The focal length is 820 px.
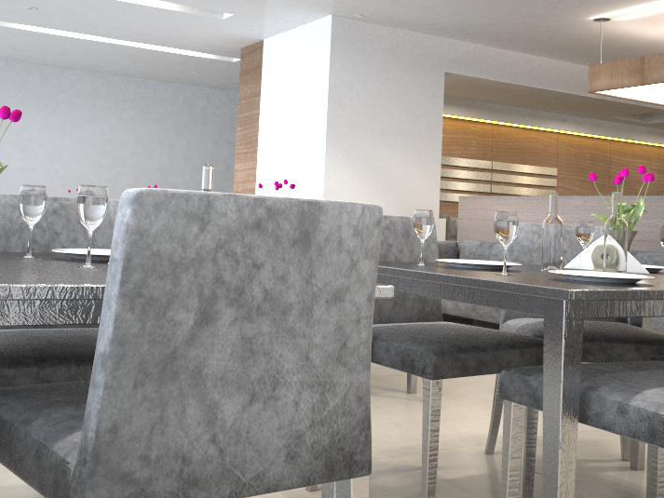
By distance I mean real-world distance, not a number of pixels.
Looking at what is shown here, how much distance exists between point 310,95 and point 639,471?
506 centimetres

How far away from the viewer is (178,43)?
27.3ft

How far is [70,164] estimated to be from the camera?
10245 mm

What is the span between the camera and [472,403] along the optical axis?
140 inches

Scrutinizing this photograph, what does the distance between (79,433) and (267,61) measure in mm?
7141

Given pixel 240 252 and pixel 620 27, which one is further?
pixel 620 27

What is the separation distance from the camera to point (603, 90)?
21.5 ft

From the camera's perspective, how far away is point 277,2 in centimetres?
656

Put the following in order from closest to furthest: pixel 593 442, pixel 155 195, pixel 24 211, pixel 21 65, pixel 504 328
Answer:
pixel 155 195
pixel 24 211
pixel 504 328
pixel 593 442
pixel 21 65

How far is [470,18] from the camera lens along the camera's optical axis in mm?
6785

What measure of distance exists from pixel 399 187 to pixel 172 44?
2.95 meters

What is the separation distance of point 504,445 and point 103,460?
3.38 feet

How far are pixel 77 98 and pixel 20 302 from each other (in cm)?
978

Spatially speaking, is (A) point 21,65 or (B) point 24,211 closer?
(B) point 24,211

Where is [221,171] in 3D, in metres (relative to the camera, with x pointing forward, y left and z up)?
(11.33, 1.53, 1.07)

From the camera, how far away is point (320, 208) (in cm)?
107

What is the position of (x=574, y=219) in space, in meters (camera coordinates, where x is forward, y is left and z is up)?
(5.95, -1.74, 0.22)

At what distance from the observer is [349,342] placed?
1138 mm

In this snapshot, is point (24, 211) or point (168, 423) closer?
point (168, 423)

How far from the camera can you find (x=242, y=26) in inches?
294

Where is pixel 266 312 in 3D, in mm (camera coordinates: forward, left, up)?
(1050, 82, -79)

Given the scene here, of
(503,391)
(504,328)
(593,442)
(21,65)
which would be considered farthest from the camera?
(21,65)

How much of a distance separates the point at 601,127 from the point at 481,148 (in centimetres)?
186
